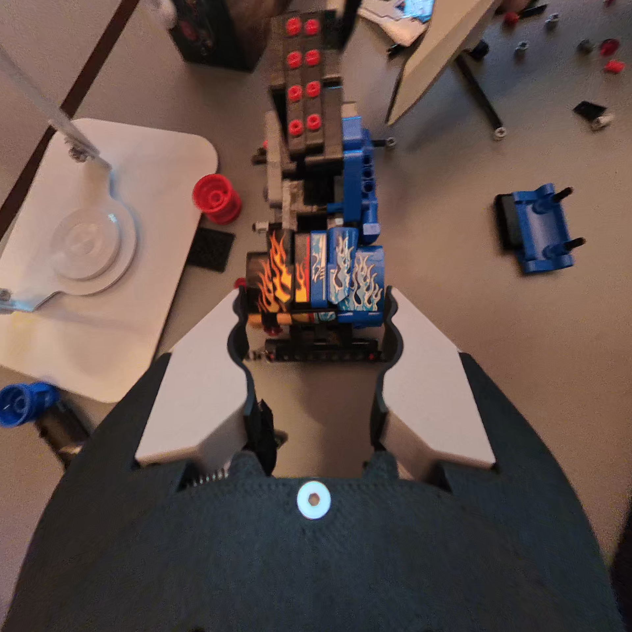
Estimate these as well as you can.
**Depth reading at the point at 302,119? Use metres.**
0.114

**So how far away from us is the point at 19,512 in this picture? Use metres.**
0.198

**closest to cam between the point at 41,290 and the point at 324,554?**
point at 324,554

**I want the depth gap: how far behind the point at 208,465 is the point at 14,143? Use metres.**
0.189

**Estimate how far from the lens the point at 362,366 is. Use metres.**
0.182

